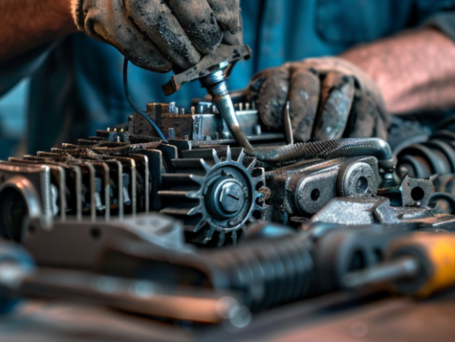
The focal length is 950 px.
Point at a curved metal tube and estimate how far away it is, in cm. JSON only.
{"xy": [331, 150], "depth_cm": 73.6}
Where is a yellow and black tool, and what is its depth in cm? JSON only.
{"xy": [442, 259], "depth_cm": 52.6}
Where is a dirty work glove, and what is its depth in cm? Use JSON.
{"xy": [158, 0], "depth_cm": 74.9}
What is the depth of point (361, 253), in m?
0.546
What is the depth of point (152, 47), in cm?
76.8
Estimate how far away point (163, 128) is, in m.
0.742
